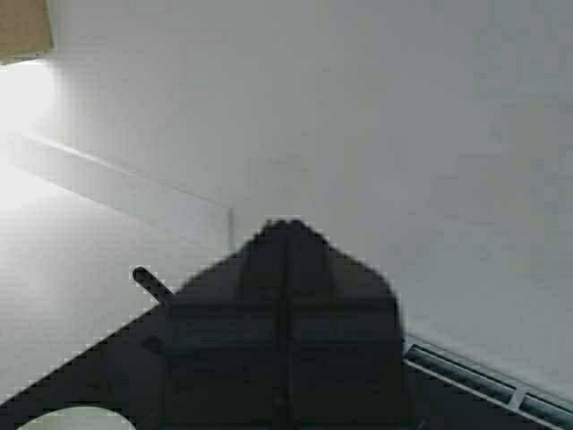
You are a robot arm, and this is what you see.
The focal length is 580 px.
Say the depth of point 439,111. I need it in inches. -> Approximately 28.8 in.
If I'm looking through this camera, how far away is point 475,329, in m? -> Approximately 0.812 m.
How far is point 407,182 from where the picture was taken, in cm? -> Approximately 79.5 cm.
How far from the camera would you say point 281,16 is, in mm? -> Approximately 823 mm.
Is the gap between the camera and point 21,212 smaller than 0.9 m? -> No.
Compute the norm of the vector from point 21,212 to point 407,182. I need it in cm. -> Approximately 85.4 cm.
